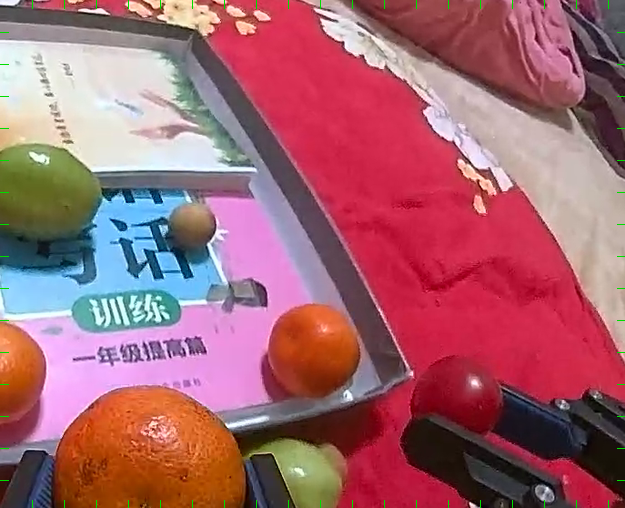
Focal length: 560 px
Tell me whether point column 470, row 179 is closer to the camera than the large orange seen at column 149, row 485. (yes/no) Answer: no
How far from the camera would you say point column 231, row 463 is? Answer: 10.5 cm
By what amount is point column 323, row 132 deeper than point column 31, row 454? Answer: 32.8 cm
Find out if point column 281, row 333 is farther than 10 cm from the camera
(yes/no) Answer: yes
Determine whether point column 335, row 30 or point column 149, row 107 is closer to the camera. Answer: point column 149, row 107
